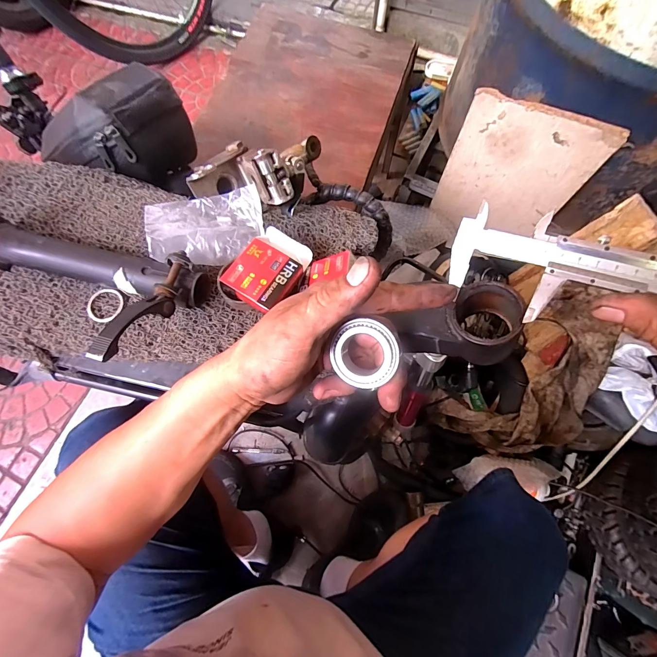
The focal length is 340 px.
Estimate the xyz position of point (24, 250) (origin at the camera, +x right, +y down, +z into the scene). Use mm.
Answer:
(-293, -75, 330)

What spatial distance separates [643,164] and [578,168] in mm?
90

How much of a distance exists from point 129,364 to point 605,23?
70.9cm

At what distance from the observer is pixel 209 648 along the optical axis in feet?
1.068

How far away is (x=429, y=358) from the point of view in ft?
1.655

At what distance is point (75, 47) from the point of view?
4.497 feet

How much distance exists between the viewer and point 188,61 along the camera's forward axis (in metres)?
1.278

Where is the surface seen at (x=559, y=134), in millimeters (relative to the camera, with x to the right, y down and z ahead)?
(371, -311, 550)

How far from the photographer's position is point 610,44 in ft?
1.476

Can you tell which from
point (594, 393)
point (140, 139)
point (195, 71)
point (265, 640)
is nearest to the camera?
point (265, 640)

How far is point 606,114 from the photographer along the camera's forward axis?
0.513 metres

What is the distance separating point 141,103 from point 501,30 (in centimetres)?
56.8

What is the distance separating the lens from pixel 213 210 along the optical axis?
0.361 metres

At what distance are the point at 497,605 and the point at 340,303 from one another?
419 millimetres

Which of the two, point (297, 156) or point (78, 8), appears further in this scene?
point (78, 8)

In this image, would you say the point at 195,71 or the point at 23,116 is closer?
the point at 23,116

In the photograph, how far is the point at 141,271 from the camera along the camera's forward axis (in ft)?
1.059

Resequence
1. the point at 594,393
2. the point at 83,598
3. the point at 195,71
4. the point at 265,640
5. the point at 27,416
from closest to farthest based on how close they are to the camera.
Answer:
the point at 83,598
the point at 265,640
the point at 594,393
the point at 27,416
the point at 195,71

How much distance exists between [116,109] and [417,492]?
33.25 inches

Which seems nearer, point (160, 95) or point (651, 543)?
point (160, 95)

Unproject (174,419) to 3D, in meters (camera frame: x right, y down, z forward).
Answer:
(-0.114, 0.067, 0.254)

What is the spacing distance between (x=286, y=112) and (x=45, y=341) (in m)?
0.561

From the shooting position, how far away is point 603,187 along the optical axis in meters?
0.617
